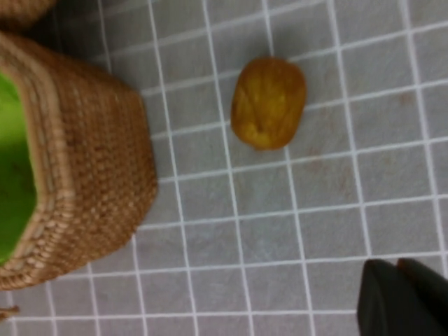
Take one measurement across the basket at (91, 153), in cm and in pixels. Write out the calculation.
True span ≈ 15.5 cm
Opposite edges: (78, 61), (78, 267)
Span in the image = 267 − 61 = 206 px
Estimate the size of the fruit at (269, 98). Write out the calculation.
True span ≈ 6.5 cm
Opposite edges: (257, 148), (279, 59)
Span in the image = √((279 − 257)² + (148 − 59)²) = 92 px
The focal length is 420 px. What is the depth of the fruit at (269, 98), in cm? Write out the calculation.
Distance from the camera = focal length × true span ÷ span in the image = 420 × 6.5 ÷ 92 = 29.7 cm
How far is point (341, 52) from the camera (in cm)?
32.9
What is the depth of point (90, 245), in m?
0.296
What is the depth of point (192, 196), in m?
0.360
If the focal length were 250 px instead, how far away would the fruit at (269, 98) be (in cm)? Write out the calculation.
Distance from the camera = focal length × true span ÷ span in the image = 250 × 6.5 ÷ 92 = 17.7 cm
